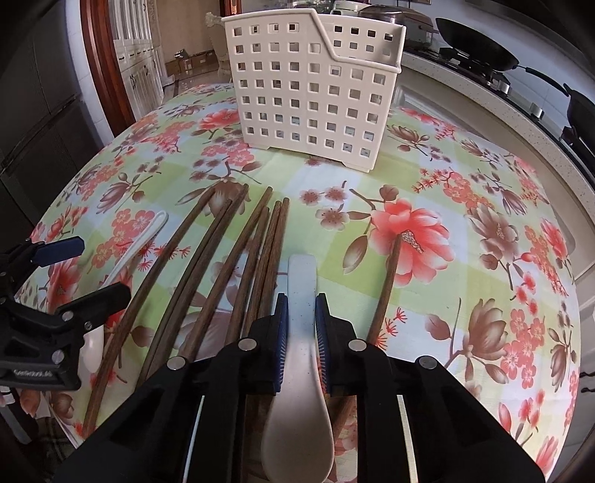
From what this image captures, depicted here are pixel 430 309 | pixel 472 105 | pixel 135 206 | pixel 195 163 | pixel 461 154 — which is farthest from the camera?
pixel 472 105

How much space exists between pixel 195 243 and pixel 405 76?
656 mm

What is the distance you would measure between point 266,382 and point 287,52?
0.683 feet

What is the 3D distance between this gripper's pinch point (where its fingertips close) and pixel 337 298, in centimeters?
2.5

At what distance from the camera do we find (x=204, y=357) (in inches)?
4.62

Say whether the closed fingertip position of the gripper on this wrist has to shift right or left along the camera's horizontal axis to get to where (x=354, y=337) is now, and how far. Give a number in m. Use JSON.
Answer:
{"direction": "right", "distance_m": 0.021}

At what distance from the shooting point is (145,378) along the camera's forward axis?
4.10 inches

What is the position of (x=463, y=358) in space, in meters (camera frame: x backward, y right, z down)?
(-0.112, 0.111, 0.076)

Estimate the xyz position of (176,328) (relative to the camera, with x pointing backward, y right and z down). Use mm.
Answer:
(-125, -79, 53)

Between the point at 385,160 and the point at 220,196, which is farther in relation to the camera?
the point at 385,160

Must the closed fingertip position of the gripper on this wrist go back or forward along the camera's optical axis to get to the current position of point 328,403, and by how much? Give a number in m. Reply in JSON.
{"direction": "back", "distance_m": 0.025}

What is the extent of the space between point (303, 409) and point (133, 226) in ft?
0.67

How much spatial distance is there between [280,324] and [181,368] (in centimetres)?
4.8

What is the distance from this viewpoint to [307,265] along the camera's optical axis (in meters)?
0.15

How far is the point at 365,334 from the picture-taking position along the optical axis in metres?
0.13

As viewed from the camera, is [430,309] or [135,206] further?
[135,206]

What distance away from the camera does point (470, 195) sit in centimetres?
20.1

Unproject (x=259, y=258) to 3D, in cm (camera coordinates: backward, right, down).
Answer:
(-15.6, -2.7, 0.9)

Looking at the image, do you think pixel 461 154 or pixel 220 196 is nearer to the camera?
pixel 220 196

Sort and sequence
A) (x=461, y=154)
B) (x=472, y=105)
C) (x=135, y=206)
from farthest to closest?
1. (x=472, y=105)
2. (x=461, y=154)
3. (x=135, y=206)

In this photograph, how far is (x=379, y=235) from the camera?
16.8cm

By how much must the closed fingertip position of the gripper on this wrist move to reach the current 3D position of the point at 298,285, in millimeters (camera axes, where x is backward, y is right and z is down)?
(-6, -2, -13)

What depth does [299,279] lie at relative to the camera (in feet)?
0.45

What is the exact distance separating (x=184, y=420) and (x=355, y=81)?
214 mm

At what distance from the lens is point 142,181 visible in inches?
8.34

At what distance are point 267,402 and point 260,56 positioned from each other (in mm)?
248

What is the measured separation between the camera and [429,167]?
22.3cm
